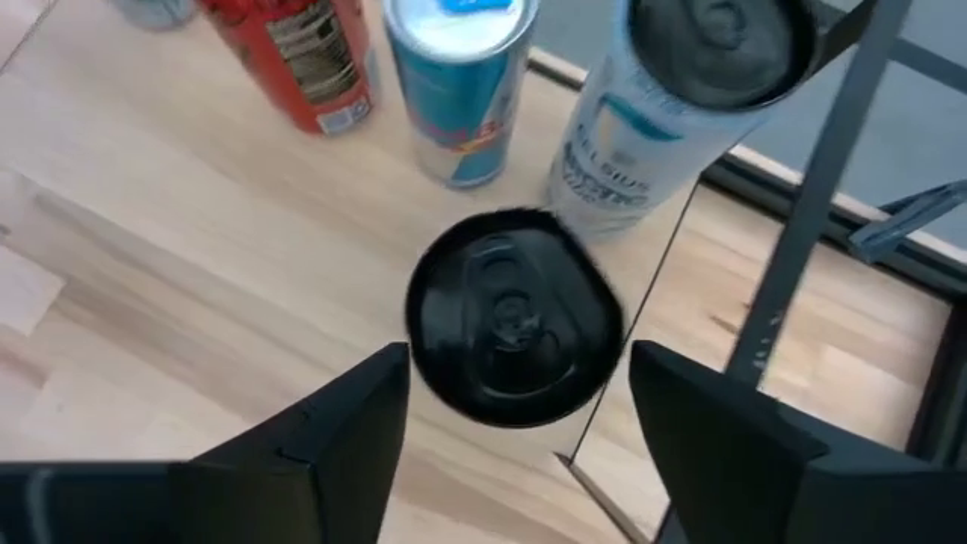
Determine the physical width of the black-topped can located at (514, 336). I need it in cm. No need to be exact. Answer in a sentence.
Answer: The black-topped can located at (514, 336) has a width of 5 centimeters.
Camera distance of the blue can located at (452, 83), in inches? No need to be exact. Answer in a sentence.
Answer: The range from the camera to the blue can located at (452, 83) is 7 inches.
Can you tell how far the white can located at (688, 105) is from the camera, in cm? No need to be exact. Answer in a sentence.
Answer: In this image, the depth of the white can located at (688, 105) is roughly 13 centimeters.
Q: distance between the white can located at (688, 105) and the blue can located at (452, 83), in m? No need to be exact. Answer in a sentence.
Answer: Taking depth into account, the white can located at (688, 105) and the blue can located at (452, 83) are 0.08 meters apart.
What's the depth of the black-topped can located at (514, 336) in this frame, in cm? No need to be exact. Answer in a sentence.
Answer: Along the camera's viewing axis, the black-topped can located at (514, 336) is 12 centimeters out.
